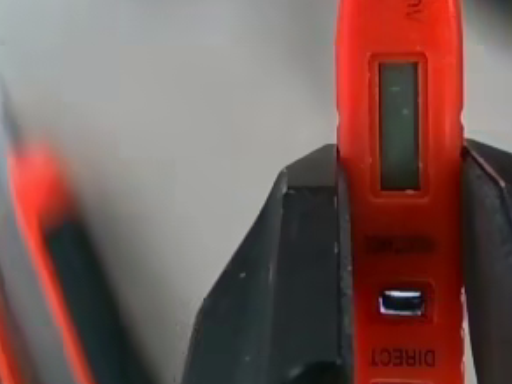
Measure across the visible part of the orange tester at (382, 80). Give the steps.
Physical span ~ 1.6 cm
Opposite edges: (337, 81), (461, 80)
Apparent span = sqrt((461 - 337)**2 + (81 - 80)**2) = 124 px
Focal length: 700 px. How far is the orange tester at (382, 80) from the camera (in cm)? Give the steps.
Distance = focal length * physical span / apparent span = 700 * 1.6 / 124 = 9.0 cm
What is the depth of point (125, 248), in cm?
13.7
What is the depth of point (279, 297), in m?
0.065
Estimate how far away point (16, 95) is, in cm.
14.3
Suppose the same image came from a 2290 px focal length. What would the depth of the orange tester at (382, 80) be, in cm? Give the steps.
Distance = focal length * physical span / apparent span = 2290 * 1.6 / 124 = 29.5 cm
